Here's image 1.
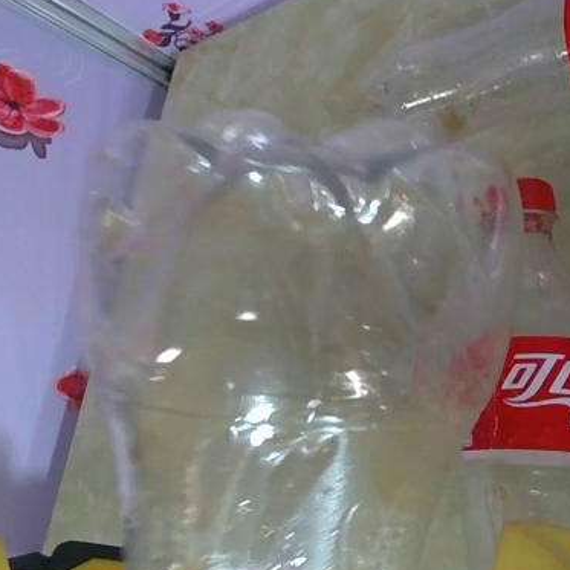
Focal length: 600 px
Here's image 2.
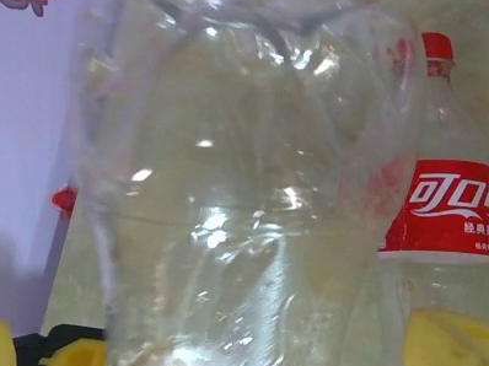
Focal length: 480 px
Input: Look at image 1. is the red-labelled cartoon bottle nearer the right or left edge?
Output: right
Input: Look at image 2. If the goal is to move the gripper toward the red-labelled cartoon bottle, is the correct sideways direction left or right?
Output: right
